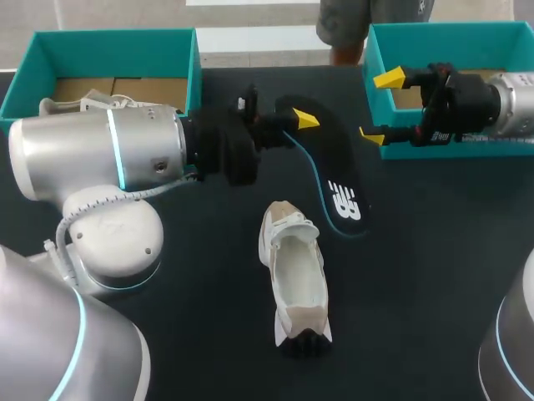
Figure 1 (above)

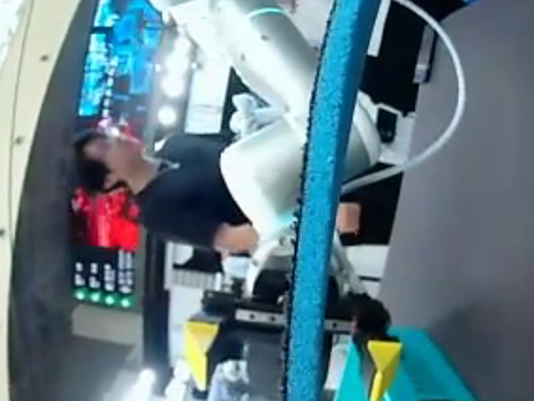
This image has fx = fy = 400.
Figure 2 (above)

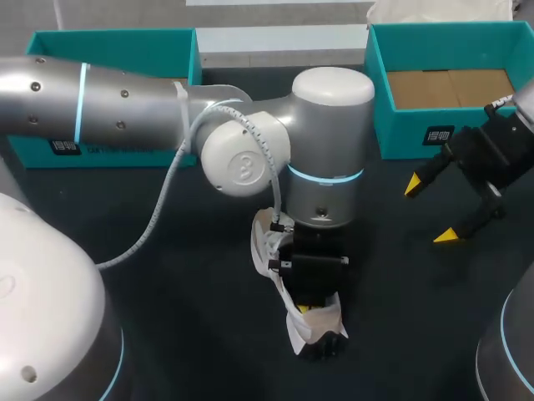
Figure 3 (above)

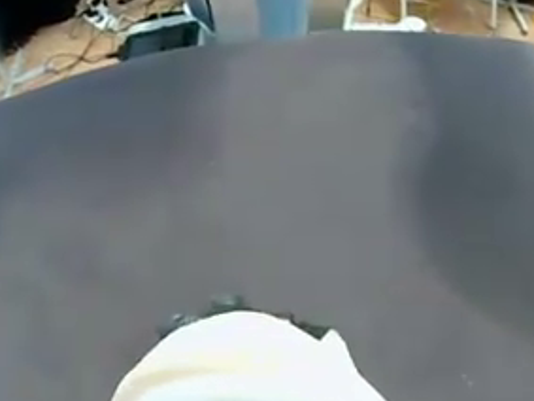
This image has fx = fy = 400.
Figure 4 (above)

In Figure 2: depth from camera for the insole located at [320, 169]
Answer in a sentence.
The insole located at [320, 169] appears at a camera distance of 0.07 m.
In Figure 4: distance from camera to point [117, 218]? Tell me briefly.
The z-distance from the camera to point [117, 218] is 0.22 m.
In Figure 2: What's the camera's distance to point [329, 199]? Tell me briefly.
Measured from the camera, point [329, 199] is 0.07 m away.
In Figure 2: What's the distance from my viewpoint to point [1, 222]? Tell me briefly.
The scene depth at point [1, 222] is 4.79 m.
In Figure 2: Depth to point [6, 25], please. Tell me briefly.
The camera is separated from point [6, 25] by 4.33 m.
